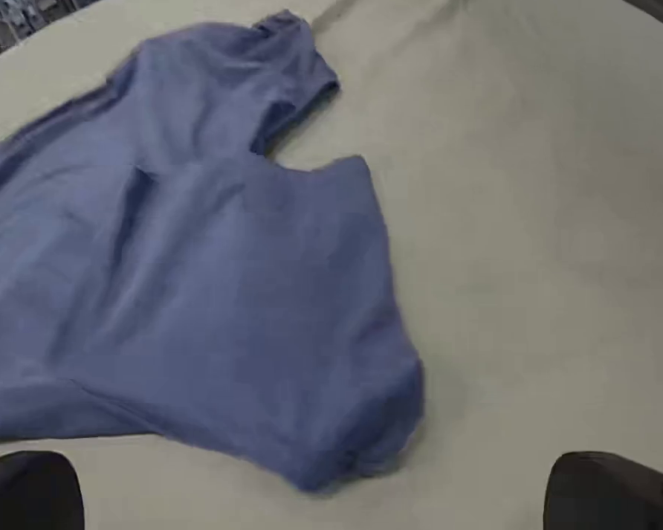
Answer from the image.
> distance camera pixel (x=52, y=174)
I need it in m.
0.389m
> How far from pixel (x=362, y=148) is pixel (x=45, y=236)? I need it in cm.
29.1cm
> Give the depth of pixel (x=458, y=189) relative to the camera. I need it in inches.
11.2in
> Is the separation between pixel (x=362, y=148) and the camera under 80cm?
yes
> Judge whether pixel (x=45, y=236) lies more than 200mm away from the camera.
yes
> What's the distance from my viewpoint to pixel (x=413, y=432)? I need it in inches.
7.9in
